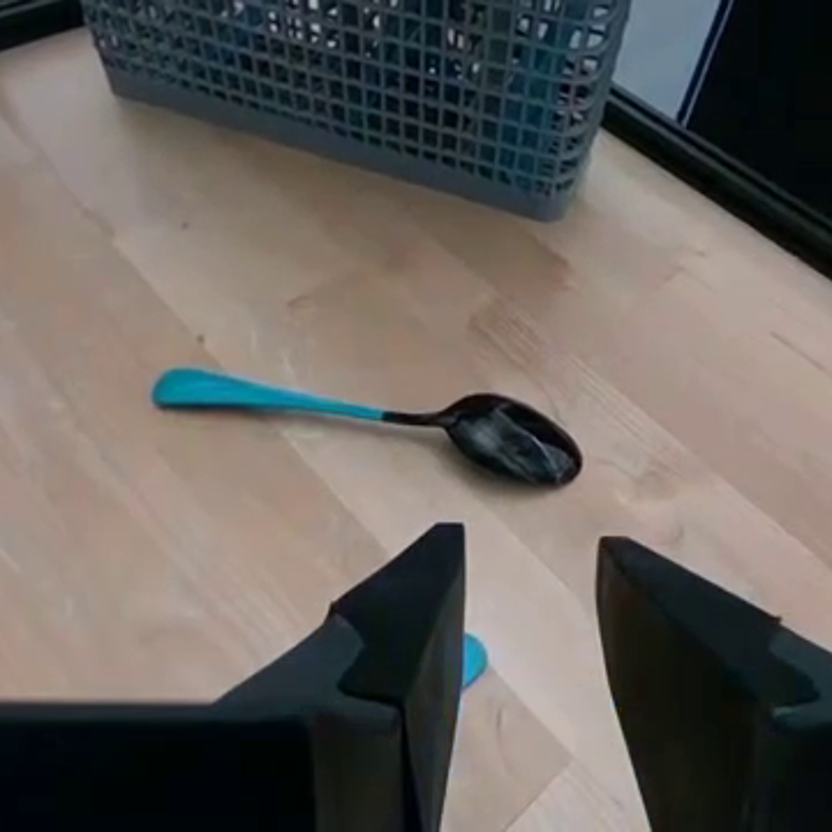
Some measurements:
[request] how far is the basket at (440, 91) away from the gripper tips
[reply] 0.347 meters
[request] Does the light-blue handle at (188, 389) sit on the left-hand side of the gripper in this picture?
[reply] yes
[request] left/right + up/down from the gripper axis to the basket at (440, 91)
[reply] left by 0.026 meters and up by 0.080 meters
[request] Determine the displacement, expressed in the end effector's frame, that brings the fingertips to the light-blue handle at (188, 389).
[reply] left by 0.139 meters, down by 0.051 meters and forward by 0.230 meters
